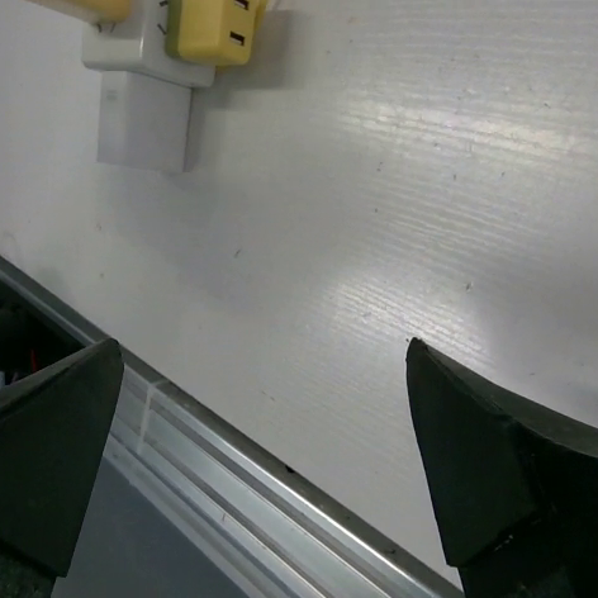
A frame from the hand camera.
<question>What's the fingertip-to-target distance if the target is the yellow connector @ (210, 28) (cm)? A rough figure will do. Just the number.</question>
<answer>19</answer>
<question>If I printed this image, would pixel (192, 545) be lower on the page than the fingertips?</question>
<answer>yes</answer>
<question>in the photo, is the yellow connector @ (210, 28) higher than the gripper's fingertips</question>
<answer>yes</answer>
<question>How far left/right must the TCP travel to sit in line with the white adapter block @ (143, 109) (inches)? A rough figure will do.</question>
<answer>left by 3</answer>
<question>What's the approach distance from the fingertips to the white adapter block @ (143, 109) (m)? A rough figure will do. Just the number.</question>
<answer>0.20</answer>
